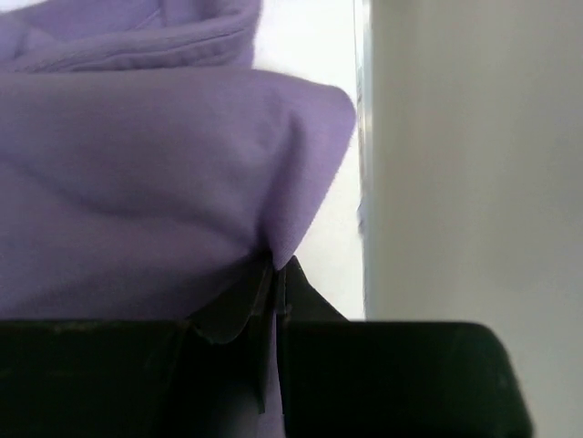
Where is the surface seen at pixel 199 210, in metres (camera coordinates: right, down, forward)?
(-0.037, -0.006, 0.142)

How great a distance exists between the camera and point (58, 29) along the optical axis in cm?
13.4

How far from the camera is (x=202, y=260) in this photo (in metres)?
0.142

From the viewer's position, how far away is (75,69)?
137mm

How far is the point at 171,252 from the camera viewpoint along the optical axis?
140 millimetres

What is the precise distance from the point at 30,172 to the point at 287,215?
0.094 meters

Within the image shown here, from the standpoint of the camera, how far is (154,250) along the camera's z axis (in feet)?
0.453

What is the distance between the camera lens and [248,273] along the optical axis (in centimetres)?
11.8

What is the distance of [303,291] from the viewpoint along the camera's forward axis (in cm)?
10.1

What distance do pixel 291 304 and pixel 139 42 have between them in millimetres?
116

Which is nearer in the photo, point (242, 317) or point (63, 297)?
point (242, 317)

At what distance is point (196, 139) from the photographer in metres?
0.140

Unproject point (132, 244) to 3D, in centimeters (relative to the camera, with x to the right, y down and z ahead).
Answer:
(-6.1, 0.8, 13.6)

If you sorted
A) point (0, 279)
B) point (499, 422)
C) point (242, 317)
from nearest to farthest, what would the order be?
point (499, 422)
point (242, 317)
point (0, 279)

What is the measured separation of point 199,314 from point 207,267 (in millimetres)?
59

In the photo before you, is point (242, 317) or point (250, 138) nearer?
point (242, 317)

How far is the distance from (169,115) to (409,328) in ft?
0.424
